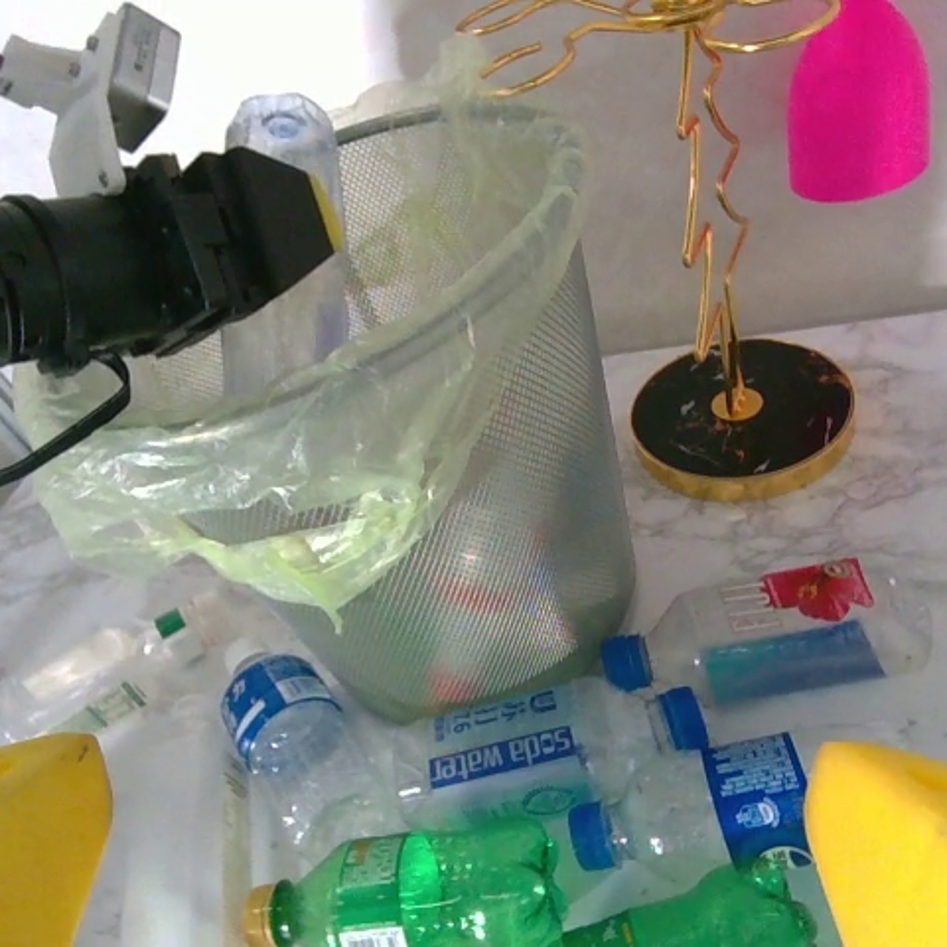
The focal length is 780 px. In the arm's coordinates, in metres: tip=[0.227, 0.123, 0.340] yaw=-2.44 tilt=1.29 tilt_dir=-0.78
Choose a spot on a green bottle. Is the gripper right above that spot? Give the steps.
Green bottle: at (421, 888)
Spot straight below the gripper: below the picture
Gap right in the picture ≈ -0.110 m
Gap up in the picture ≈ 0.097 m
Picture right, in the arm's axes = (cos(yaw), sin(yaw)) = (cos(-2.44), sin(-2.44)) = (-0.764, -0.645)
Picture up, in the arm's axes = (-sin(yaw), cos(yaw)) = (0.645, -0.764)
Move = gap right × picture right + gap up × picture up = -0.110 × (-0.764, -0.645) + 0.097 × (0.645, -0.764) = (0.147, -0.003) m
New position = tip + move = (0.227, 0.123) + (0.147, -0.003) = (0.374, 0.120) m
Length of the move = √(0.147² + (-0.003)²) = 0.147 m
Lined up (within 0.02 m)? 0.147 ≥ 0.02, so no
